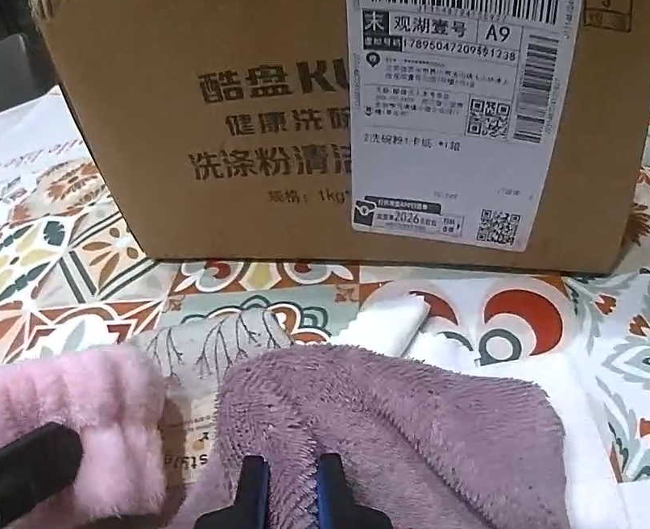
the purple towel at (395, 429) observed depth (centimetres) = 11.8
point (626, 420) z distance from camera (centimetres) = 14.6
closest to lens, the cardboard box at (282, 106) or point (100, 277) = cardboard box at (282, 106)
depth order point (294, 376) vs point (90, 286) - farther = point (90, 286)
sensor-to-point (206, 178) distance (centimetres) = 20.3
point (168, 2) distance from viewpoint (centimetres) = 15.0
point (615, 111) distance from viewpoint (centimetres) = 14.6
